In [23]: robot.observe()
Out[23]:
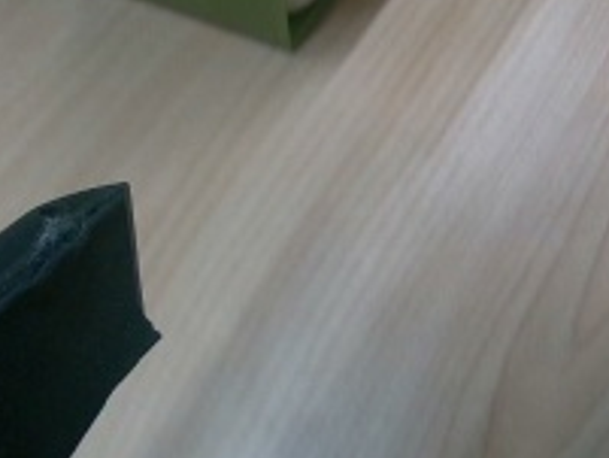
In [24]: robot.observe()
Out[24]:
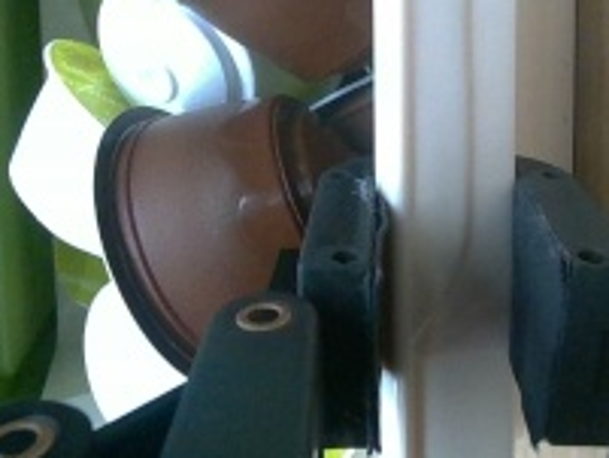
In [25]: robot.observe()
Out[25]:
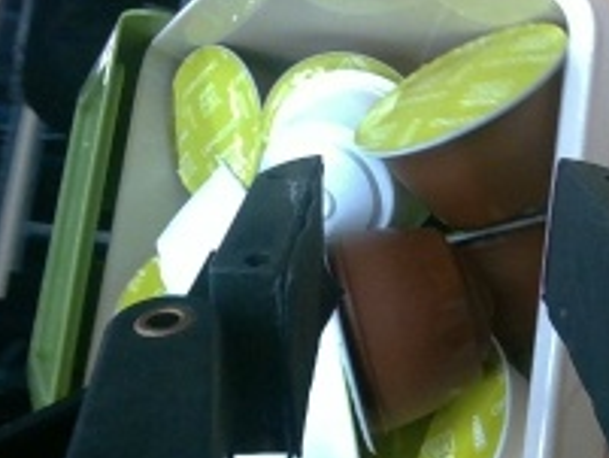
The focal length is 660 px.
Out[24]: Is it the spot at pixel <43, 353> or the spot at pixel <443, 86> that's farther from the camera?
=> spot at pixel <43, 353>
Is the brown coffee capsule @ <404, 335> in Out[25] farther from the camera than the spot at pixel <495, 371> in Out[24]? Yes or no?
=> Yes
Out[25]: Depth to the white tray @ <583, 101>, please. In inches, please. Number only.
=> 4.9
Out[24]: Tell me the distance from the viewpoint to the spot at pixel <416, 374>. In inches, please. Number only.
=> 3.4
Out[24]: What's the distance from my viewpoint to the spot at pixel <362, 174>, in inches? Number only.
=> 3.6
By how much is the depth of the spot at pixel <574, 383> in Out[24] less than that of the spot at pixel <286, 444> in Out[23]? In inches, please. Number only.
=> 3.5
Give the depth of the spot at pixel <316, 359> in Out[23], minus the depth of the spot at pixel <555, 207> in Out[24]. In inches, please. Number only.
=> 3.4
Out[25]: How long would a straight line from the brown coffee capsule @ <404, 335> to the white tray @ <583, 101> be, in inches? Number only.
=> 2.3
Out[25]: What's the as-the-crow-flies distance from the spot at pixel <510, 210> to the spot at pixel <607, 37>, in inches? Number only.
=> 1.6
